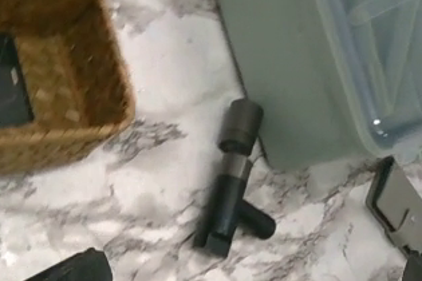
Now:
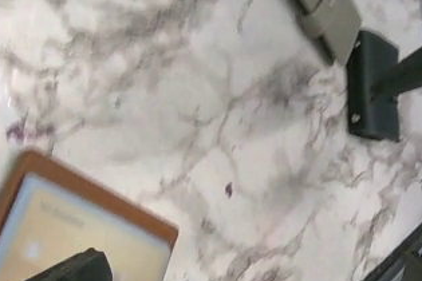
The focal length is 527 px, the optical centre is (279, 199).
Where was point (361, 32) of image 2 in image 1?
out of view
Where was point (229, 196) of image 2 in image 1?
out of view
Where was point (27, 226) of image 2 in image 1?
out of view
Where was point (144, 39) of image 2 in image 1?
out of view
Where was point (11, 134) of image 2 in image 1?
out of view
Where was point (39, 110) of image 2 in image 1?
out of view
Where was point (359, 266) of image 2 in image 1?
out of view
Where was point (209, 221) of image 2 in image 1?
out of view
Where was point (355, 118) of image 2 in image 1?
out of view
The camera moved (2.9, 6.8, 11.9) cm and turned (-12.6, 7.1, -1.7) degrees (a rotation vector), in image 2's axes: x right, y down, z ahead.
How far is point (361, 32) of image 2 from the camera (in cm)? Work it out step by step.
Same point in image 1: out of view, so can't triangulate
Estimated depth: about 51.2 cm
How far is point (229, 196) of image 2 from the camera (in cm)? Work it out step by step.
Same point in image 1: out of view, so can't triangulate
Estimated depth: about 37.0 cm
